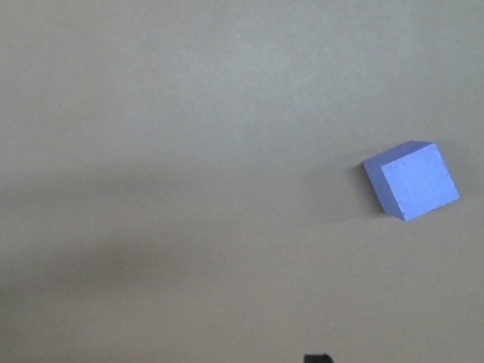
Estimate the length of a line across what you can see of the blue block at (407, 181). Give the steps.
True size ≈ 7.3 cm
Opposite edges: (376, 195), (445, 165)
Size in pixels = √((445 - 376)² + (195 - 165)²) = 75 px
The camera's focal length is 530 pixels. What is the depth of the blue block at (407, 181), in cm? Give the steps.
Distance from the camera = focal length × true size / size in pixels = 530 × 7.3 / 75 = 51.6 cm
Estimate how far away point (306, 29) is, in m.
0.55
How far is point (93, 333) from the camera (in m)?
0.60
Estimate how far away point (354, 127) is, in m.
0.56
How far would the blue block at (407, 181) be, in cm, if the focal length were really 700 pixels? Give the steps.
Distance from the camera = focal length × true size / size in pixels = 700 × 7.3 / 75 = 68.1 cm
